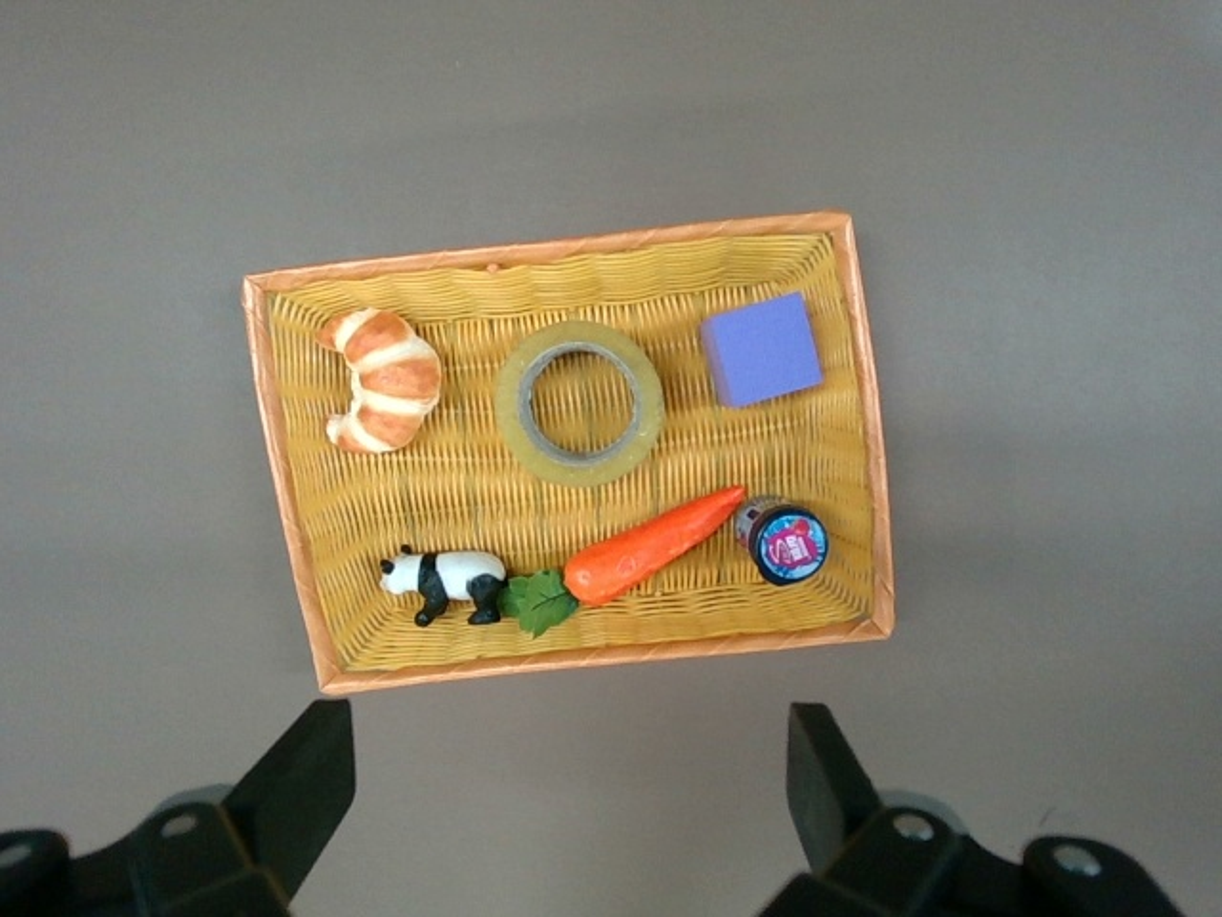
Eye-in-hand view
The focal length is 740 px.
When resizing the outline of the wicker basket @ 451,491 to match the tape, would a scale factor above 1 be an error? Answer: yes
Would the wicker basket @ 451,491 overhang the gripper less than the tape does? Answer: no
